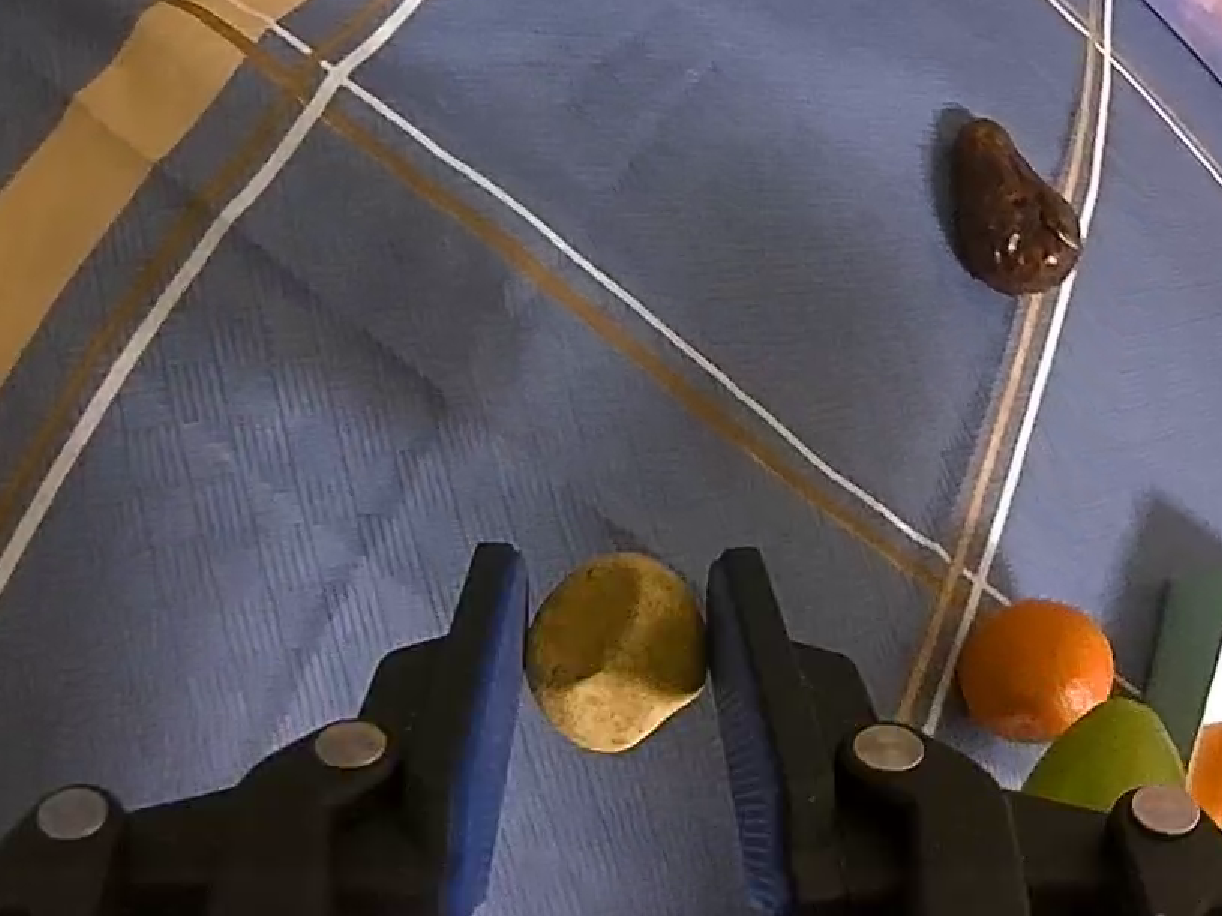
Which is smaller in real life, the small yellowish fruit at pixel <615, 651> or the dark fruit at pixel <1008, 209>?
The small yellowish fruit.
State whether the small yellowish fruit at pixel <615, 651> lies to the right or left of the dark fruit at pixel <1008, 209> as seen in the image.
Left.
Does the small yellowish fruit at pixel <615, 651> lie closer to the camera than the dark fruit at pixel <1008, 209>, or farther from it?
Closer.
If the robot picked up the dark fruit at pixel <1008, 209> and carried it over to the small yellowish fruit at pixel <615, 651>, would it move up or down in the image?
Down.
